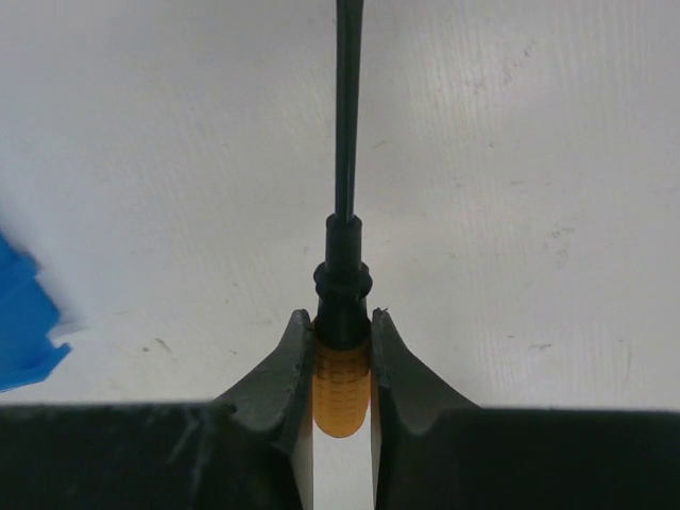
For this image, determine the depth of the spot at 206,244. Roughly is fine. Reply in plain English.
=> Close to 32cm.
the depth at the spot at 288,41? Roughly is fine. Reply in plain English.
=> Roughly 26cm.
How far is the spot at 583,283 from where the picture was taken? Roughly is fine. Reply in plain English.
=> The spot at 583,283 sits about 31cm away.
Which one is more in the foreground, the spot at 436,383 or the spot at 439,146? Reply in plain English.
=> The spot at 436,383 is nearer the lens.
What is the depth value of the spot at 534,286? Roughly is fine. Reply in plain English.
=> That's 32cm.
